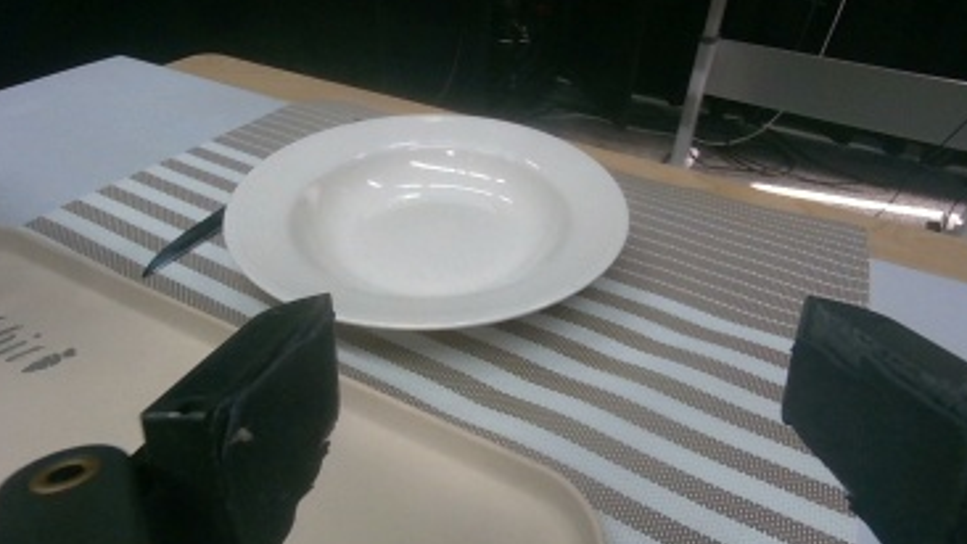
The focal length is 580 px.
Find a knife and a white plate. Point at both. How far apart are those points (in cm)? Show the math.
Knife: at (207, 225), depth ≈ 34.1 cm
White plate: at (445, 217), depth ≈ 34.7 cm
Offset in the image plane ≈ 14.2 cm
Depth offset = 34.7 − 34.1 = 0.6 cm
Distance = √(offset in the image plane² + depth offset²) = √(14.2² + 0.6²) = 14.2 cm
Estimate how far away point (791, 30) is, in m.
1.572
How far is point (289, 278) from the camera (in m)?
0.262
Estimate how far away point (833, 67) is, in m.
1.415
